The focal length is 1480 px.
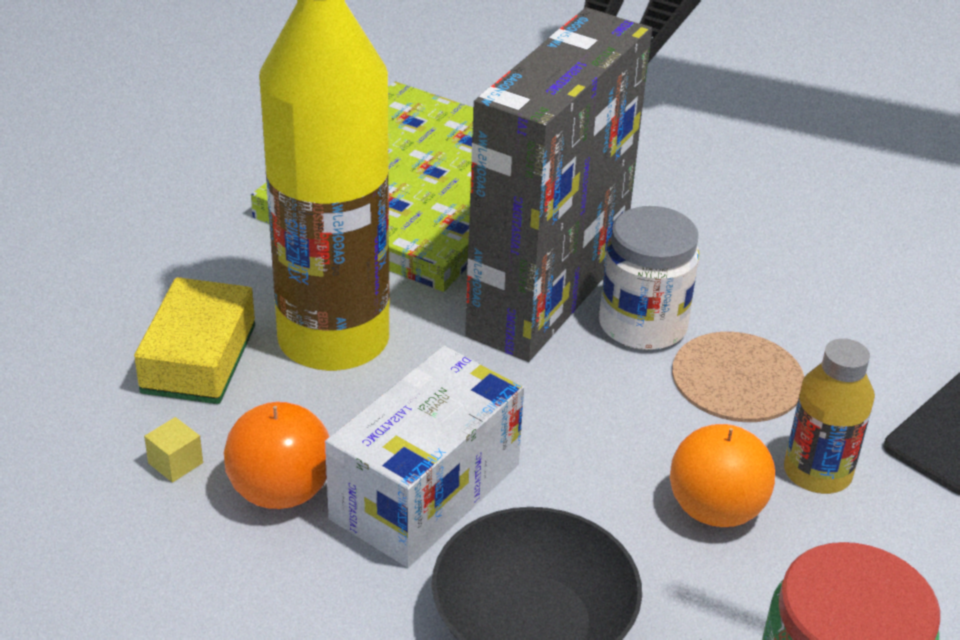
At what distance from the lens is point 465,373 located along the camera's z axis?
1.017 metres

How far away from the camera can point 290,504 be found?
3.256 feet

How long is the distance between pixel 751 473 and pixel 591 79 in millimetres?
301

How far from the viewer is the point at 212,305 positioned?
3.682 ft

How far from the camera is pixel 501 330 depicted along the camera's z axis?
44.82 inches

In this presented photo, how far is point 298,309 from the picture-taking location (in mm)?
1097

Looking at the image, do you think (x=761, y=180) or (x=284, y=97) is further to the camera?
(x=761, y=180)

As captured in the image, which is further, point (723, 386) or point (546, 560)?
point (723, 386)

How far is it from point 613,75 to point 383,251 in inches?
8.37

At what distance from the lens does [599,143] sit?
110.9 centimetres

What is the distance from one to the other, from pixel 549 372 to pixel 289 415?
23.3 cm

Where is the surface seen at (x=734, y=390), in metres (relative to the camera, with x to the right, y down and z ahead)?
(0.193, 0.053, 1.120)

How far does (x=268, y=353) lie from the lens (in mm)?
1141

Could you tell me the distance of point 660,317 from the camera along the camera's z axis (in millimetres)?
1132

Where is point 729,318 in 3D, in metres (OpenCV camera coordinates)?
(0.201, -0.001, 1.194)

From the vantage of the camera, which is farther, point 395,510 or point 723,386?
point 723,386

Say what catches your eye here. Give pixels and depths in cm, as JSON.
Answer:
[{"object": "jar", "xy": [649, 277], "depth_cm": 110.8}, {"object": "bottle", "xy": [831, 419], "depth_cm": 100.0}]

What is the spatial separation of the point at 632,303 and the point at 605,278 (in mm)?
32
